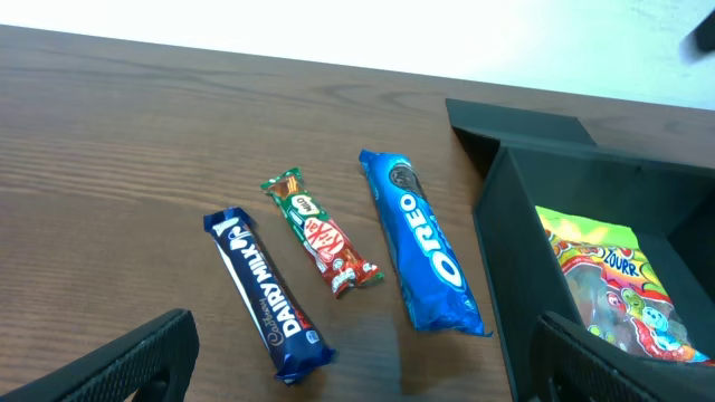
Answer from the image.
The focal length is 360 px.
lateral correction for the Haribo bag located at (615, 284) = right
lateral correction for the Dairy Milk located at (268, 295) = left
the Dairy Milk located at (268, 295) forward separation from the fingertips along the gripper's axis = 111 mm
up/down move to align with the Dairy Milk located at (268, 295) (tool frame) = 84 mm down
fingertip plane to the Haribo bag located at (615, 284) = 156 mm
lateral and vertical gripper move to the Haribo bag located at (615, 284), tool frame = 202 mm right / 112 mm down
